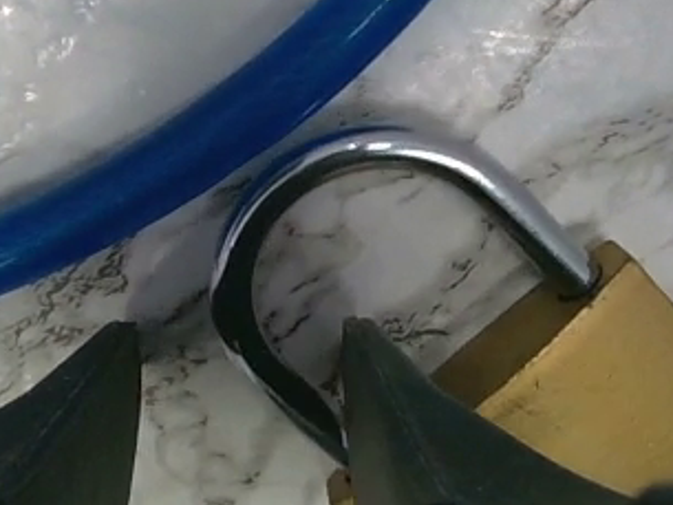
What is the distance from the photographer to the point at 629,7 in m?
0.136

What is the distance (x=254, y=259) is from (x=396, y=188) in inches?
1.03

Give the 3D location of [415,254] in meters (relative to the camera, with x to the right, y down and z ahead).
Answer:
(0.013, 0.000, 0.149)

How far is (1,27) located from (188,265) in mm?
49

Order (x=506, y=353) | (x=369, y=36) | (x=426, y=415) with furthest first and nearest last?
1. (x=506, y=353)
2. (x=369, y=36)
3. (x=426, y=415)

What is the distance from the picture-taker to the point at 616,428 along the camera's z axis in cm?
14.1

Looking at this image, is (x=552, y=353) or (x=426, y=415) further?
(x=552, y=353)

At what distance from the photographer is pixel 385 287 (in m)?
0.151

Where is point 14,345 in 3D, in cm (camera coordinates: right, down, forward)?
(-5.7, 1.6, 14.9)

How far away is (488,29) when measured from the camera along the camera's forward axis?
0.136 m

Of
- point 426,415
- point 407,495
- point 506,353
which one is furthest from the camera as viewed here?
point 506,353

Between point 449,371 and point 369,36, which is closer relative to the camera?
point 369,36

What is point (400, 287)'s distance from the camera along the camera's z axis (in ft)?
0.497

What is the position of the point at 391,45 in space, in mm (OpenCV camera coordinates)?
(8, -32, 135)

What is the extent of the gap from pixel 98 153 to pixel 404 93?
5.0 centimetres

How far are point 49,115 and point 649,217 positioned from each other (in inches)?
3.99

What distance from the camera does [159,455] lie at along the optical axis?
161 mm

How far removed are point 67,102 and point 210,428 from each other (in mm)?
65

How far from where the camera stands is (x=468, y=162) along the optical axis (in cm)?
13.9

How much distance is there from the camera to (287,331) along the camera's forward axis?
153mm

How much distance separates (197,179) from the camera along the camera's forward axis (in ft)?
0.423

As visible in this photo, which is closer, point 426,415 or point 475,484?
point 475,484

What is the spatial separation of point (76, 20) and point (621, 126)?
89mm
